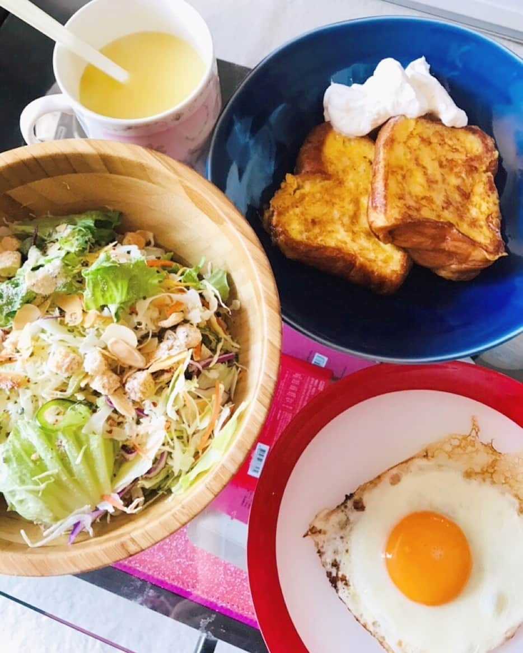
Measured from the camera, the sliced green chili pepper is 0.553 m away.
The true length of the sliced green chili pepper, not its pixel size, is 0.032 m.
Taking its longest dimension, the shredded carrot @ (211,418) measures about 0.043 m.
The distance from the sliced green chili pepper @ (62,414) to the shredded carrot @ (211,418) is 0.088 m.
